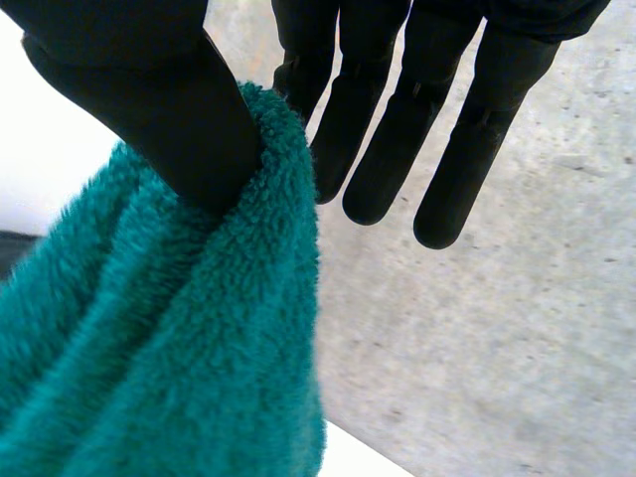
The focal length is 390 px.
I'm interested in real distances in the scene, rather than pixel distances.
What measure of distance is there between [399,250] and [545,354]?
274 mm

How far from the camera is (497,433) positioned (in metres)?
0.61

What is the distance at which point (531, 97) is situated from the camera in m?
0.63

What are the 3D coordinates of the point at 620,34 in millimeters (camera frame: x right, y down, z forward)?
(462, -303, 586)

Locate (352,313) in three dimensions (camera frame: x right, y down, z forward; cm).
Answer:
(6.9, 14.4, 72.0)

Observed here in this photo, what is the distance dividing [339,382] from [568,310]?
1.297 ft

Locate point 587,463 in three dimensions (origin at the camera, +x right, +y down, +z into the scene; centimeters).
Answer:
(39.6, 33.1, 56.3)

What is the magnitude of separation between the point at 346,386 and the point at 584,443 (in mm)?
368

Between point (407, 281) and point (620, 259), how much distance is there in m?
0.31

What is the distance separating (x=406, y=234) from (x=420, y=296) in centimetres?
11.1

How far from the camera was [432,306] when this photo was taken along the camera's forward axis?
2.186ft

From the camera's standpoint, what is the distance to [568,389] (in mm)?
580

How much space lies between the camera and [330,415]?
0.72 metres

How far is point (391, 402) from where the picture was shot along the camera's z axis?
0.68 metres

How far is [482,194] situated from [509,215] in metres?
0.05

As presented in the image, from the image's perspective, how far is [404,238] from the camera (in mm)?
696

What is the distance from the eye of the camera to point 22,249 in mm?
683

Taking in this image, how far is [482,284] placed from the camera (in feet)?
2.10
